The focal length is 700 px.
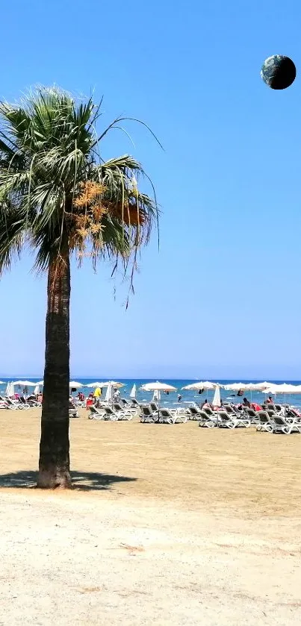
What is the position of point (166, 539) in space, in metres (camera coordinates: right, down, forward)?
(0.15, 2.23, 6.86)

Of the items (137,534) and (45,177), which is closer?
(137,534)

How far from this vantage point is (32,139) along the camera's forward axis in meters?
10.3

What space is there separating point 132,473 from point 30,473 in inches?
78.2

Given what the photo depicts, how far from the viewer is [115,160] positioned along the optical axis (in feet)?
34.4

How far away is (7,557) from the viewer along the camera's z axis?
5762 millimetres

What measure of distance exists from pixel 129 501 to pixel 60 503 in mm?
1175

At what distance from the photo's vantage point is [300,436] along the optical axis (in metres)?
24.0

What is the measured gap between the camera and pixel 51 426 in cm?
1023

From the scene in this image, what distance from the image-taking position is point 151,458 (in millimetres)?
16297

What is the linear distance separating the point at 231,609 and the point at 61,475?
5878mm

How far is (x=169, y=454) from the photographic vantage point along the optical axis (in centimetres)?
1730

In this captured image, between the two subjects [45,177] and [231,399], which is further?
[231,399]

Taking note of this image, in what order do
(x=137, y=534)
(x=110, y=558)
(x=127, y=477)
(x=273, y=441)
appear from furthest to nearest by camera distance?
(x=273, y=441), (x=127, y=477), (x=137, y=534), (x=110, y=558)

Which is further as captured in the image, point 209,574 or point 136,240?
point 136,240

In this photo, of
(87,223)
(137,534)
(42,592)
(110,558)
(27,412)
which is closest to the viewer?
(42,592)

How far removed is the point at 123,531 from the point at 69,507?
1529mm

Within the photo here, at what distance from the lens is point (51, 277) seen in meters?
10.5

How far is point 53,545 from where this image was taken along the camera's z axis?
6.29m

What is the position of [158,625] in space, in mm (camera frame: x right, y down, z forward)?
(51, 1940, 4324)

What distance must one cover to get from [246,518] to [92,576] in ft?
12.5

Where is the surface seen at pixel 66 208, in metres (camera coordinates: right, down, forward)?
(-1.23, -1.54, 10.28)

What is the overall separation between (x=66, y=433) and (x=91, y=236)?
294 cm
